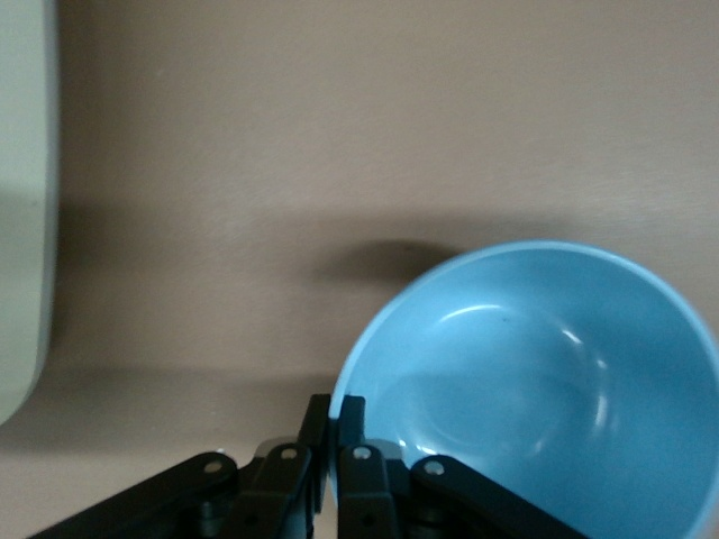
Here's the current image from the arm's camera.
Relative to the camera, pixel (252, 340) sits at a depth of 18.8 cm.
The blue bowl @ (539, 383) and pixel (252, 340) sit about 12.4 cm from each other.
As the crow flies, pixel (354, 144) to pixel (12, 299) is 13.2 cm.
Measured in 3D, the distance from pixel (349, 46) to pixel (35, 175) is 12.3 cm.
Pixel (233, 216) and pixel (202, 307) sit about 4.1 cm from each other.
